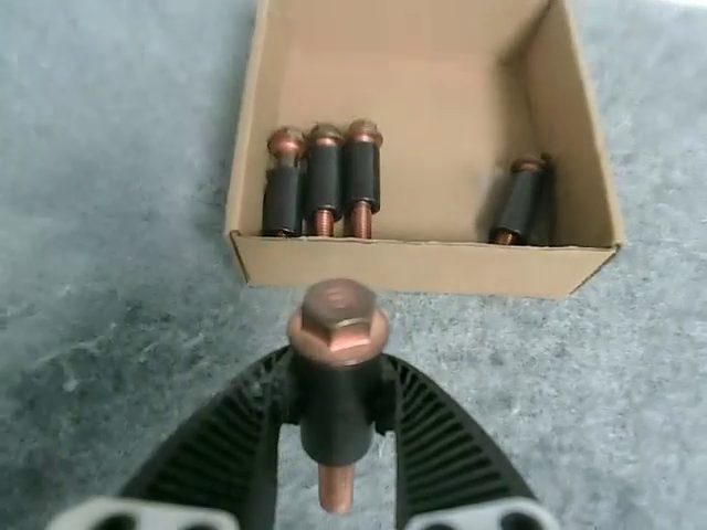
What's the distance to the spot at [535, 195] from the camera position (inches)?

9.4 inches

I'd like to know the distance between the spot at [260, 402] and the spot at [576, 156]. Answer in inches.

7.4 inches

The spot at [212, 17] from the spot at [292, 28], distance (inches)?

2.3 inches

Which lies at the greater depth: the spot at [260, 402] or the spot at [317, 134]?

The spot at [317, 134]

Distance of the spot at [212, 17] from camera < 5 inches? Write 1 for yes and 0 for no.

0

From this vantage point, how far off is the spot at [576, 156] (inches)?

8.9 inches

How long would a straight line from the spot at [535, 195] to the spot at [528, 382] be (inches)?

3.4 inches

